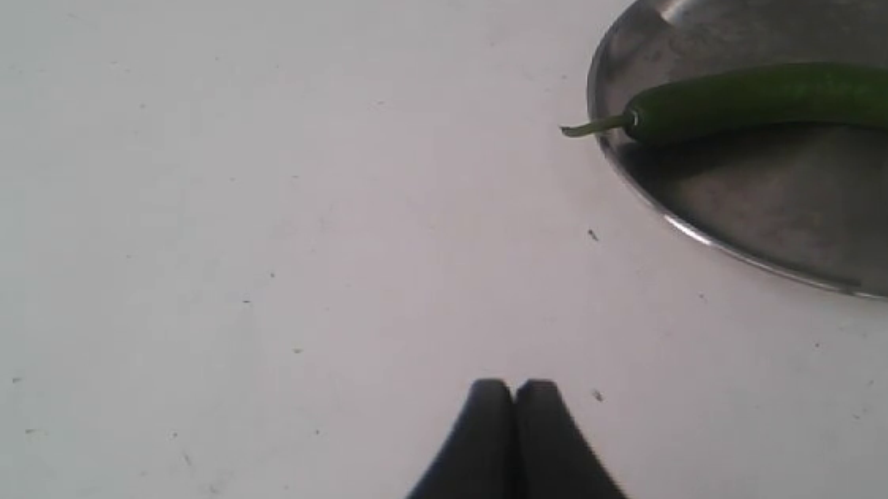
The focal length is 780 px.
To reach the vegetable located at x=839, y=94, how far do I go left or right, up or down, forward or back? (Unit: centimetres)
Right by 14.2cm; up by 0.8cm; forward by 23.4cm.

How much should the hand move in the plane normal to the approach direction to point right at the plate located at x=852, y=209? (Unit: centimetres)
Right by 13.8cm; down by 3.2cm.

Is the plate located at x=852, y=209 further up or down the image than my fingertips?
Up.

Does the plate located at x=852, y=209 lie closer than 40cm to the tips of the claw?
Yes.

